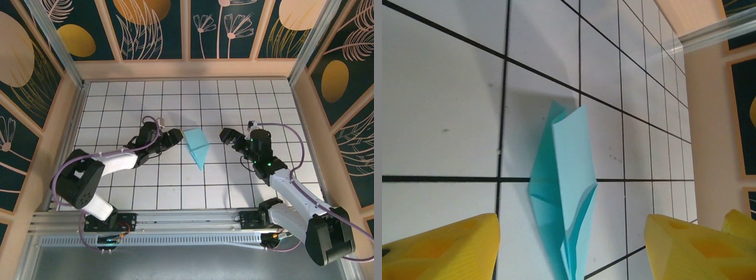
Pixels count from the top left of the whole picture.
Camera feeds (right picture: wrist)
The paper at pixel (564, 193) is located 0.092 m from the end effector's fingertips.
